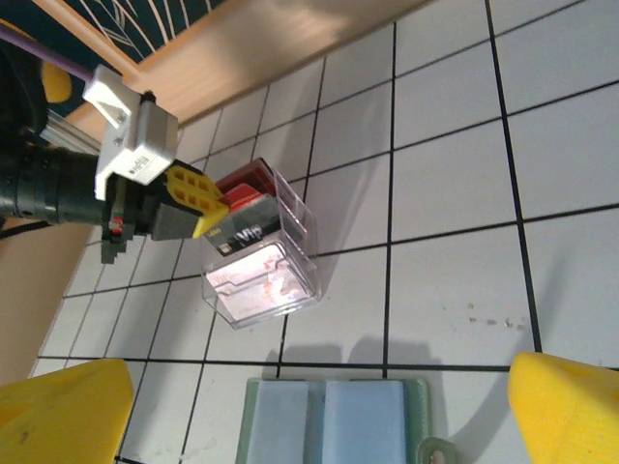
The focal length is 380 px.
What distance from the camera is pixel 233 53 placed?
572mm

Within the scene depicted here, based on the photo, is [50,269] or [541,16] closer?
[541,16]

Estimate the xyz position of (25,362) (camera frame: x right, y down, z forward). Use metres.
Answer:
(-0.484, 0.215, 0.645)

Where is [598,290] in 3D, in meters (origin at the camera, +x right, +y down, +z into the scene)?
(0.171, 0.032, 0.224)

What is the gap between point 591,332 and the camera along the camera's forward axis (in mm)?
217

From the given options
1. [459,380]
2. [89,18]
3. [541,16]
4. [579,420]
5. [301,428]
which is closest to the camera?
[579,420]

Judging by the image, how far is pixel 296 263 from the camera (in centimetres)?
33.1

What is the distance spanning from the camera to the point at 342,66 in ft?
1.57

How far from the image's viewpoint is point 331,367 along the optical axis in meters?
0.30

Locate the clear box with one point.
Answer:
(290,280)

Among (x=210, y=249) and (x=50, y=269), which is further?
(x=50, y=269)

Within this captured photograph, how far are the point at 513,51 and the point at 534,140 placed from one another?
10.3 cm

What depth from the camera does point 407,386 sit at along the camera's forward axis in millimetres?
257

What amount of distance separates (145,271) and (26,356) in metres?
0.32

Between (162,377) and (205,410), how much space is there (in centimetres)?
8.4

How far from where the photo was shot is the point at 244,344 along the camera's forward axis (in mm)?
368

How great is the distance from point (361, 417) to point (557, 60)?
0.32m

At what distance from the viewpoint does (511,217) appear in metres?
0.27
